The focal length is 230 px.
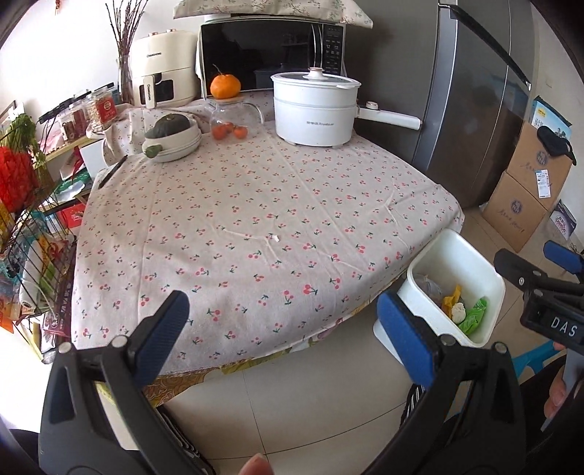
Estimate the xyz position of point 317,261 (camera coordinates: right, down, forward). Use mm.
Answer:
(48, 43, 303)

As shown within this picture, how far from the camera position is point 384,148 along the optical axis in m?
0.754

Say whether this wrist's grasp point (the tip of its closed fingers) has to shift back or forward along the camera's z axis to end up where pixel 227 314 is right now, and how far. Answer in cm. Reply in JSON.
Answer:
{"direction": "forward", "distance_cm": 11.2}

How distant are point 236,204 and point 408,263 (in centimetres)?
32.9

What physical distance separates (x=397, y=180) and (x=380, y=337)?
388 millimetres

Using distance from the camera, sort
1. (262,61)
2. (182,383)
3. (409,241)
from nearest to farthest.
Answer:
(182,383) < (409,241) < (262,61)

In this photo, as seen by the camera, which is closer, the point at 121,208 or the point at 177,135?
the point at 121,208

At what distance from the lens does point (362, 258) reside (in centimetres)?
30.4

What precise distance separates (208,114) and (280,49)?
1.026 feet

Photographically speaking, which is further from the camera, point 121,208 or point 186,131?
point 186,131

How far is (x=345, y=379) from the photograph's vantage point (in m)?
0.435

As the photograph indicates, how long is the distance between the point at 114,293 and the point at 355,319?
1.797ft

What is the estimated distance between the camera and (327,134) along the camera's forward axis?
20.13 inches

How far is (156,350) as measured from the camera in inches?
2.75

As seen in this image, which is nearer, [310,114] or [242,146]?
[310,114]

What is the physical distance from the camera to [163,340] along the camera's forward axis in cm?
7.7

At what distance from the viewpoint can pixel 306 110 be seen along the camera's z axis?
47.1 cm

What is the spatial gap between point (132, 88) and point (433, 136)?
1.081m

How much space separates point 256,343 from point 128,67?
996 millimetres

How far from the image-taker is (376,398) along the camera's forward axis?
15.39 inches

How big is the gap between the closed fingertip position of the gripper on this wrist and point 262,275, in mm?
158

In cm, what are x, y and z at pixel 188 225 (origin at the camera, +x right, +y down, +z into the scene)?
(-15.7, -0.8, 35.2)

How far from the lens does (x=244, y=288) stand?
260mm

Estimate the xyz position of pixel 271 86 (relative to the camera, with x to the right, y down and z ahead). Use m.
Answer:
(-0.035, -0.458, 0.615)

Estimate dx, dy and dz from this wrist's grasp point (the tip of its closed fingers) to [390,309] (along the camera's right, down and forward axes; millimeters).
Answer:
(51, 3, -38)

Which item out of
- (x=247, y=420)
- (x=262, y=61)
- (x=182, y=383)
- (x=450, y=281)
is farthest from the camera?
(x=262, y=61)

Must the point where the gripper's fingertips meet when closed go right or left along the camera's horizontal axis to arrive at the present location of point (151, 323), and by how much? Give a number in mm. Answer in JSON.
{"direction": "left", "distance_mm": 54}
